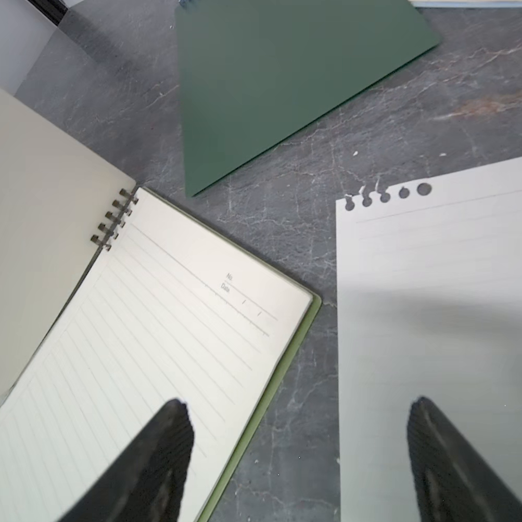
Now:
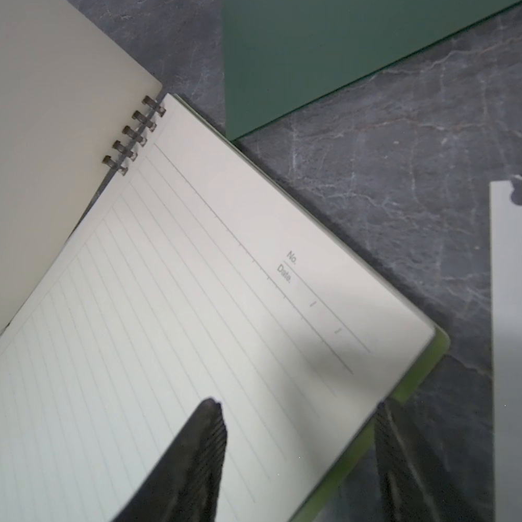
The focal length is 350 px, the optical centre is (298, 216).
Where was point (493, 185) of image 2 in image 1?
[337, 202]
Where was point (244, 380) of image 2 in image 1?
[200, 347]
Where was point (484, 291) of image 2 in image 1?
[333, 261]
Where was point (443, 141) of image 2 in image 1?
[313, 181]
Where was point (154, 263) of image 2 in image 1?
[137, 288]
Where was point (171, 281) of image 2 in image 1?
[150, 297]
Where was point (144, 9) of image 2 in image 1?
[125, 115]
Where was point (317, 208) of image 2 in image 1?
[244, 232]
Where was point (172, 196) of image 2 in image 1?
[149, 241]
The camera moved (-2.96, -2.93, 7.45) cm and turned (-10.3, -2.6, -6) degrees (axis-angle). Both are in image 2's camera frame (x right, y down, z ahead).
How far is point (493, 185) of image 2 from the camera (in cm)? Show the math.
Same point in image 1: (337, 202)
Lens distortion: small
With the camera's turn undone = (337, 202) rotated by (10.3, 2.6, 6) degrees = (359, 143)
Shift in x = 359 - 493 = -134 px
Pixels from centre = 359 - 298 = 61 px
Depth = (focal length * move right - pixels from centre * move ahead) / shift = (350 * (-2.96) - 61 * 7.45) / (-134) = (-1036 - 454.45) / (-134) = -1490.45 / (-134) = 11.1 cm
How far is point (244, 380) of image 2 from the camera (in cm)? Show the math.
Same point in image 1: (200, 347)
Lens distortion: small, but non-square pixels can throw off triangulation
Depth by eye ~ 12.5 cm
